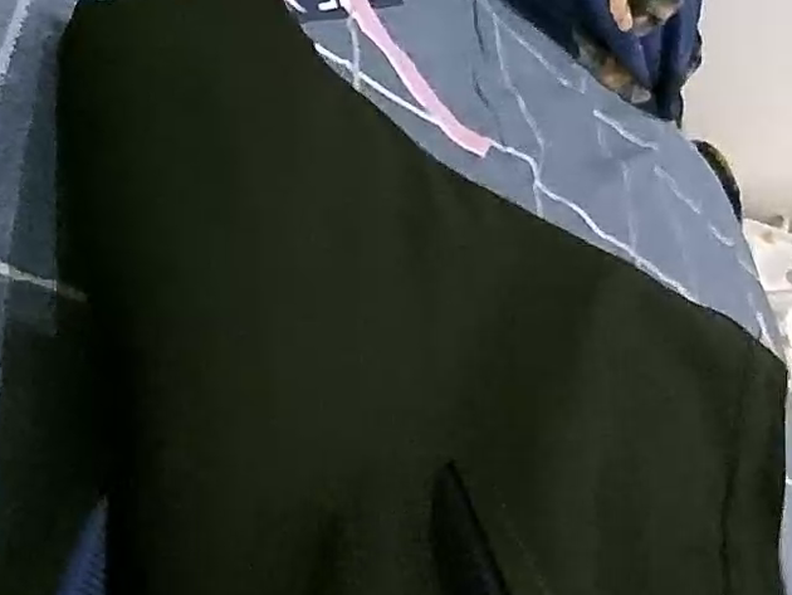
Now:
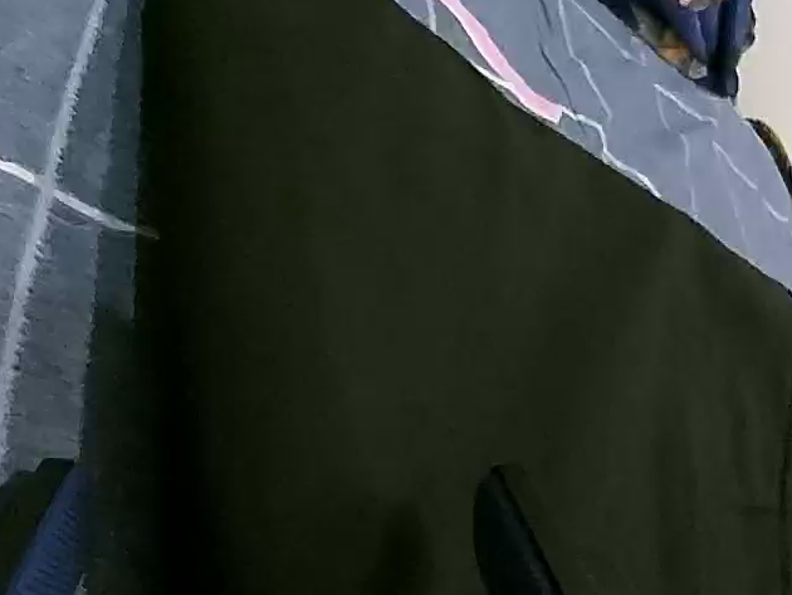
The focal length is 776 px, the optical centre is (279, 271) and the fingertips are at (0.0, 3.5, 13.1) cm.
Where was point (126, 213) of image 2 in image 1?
[34, 265]
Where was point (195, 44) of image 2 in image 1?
[120, 104]
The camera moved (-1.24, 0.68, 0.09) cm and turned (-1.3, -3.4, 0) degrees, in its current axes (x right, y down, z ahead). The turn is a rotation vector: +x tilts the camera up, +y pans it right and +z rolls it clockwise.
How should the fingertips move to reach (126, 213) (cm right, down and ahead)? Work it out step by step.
Match in image 1: (34, 265)
Lens distortion: too large to triangulate
Estimated depth: about 15.3 cm
Right of the camera = (x - centre x) * depth / focal length = (126 - 279) * 15.3 / 776 = -3.0 cm
Down from the camera = (y - centre y) * depth / focal length = (213 - 271) * 15.3 / 776 = -1.1 cm
From the fingertips = (right, down, depth) - fingertips = (-3.0, -1.1, 15.3) - (0.0, 3.5, 13.1) = (-3.0, -4.6, 2.2) cm
If I closed now, would that point be between the fingertips? no
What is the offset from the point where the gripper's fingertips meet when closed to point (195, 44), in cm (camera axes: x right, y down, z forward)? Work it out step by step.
Match in image 1: (120, 104)
Lens distortion: too large to triangulate
Estimated depth: about 15.9 cm
Right of the camera: about -1.8 cm
Down from the camera: about -4.8 cm
From the fingertips = (right, down, depth) - fingertips = (-1.8, -4.8, 15.9) - (0.0, 3.5, 13.1) = (-1.8, -8.3, 2.8) cm
If I closed now, would that point be between the fingertips? no
